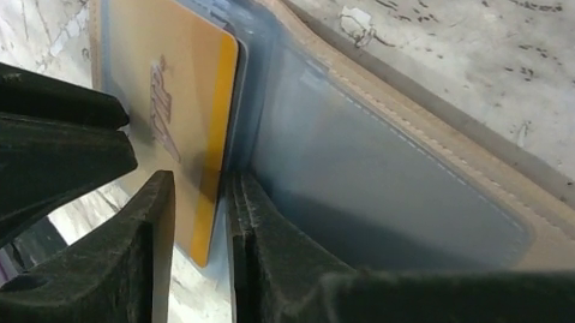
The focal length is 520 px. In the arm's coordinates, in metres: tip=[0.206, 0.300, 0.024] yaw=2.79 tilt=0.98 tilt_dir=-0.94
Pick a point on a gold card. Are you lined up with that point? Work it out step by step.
Gold card: pixel (171, 53)
Going straight down, the gripper lands at: (209, 177)
Gap right in the picture: about -0.016 m
Gap up in the picture: about 0.034 m
Picture right, in the arm's axes = (cos(yaw), sin(yaw)) = (cos(2.79), sin(2.79)) = (-0.939, 0.344)
Picture up, in the arm's axes = (-sin(yaw), cos(yaw)) = (-0.344, -0.939)
Move = gap right * picture right + gap up * picture up = -0.016 * (-0.939, 0.344) + 0.034 * (-0.344, -0.939) = (0.003, -0.037) m
New position = tip + move = (0.206, 0.300) + (0.003, -0.037) = (0.209, 0.263) m
Length of the move = sqrt(0.003^2 + (-0.037)^2) = 0.037 m
Lined up (within 0.02 m)? 0.037 >= 0.02, so no
